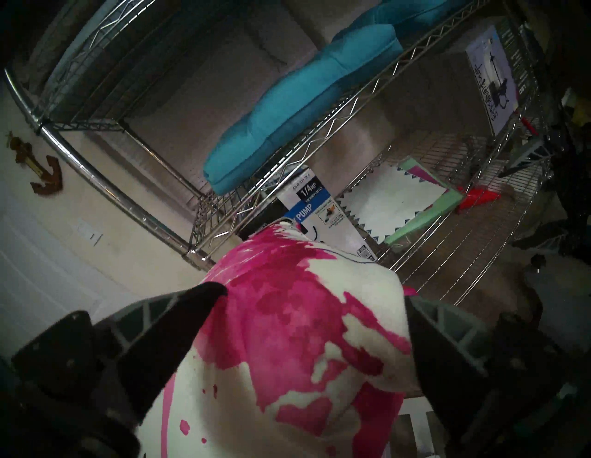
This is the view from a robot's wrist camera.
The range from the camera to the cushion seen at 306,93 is 42 centimetres.
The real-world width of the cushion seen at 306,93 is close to 11 centimetres.
